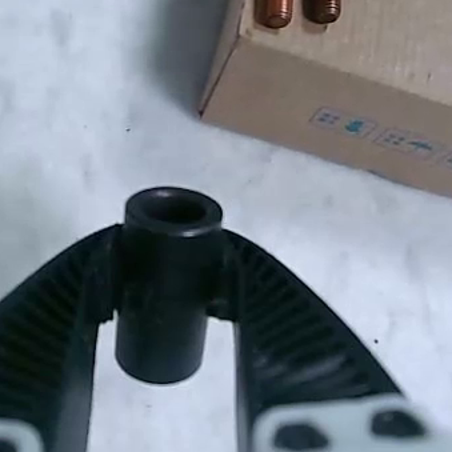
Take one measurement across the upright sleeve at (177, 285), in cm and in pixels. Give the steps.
True span ≈ 2.2 cm
Opposite edges: (119, 284), (223, 287)
Span in the image = √((223 - 119)² + (287 - 284)²) = 104 px
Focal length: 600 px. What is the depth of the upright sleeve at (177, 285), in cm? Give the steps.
Distance from the camera = focal length × true span / span in the image = 600 × 2.2 / 104 = 12.7 cm
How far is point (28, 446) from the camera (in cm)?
7.1
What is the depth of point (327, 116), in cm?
18.9
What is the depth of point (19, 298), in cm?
10.5
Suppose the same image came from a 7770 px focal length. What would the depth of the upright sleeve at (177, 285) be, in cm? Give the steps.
Distance from the camera = focal length × true span / span in the image = 7770 × 2.2 / 104 = 164.4 cm
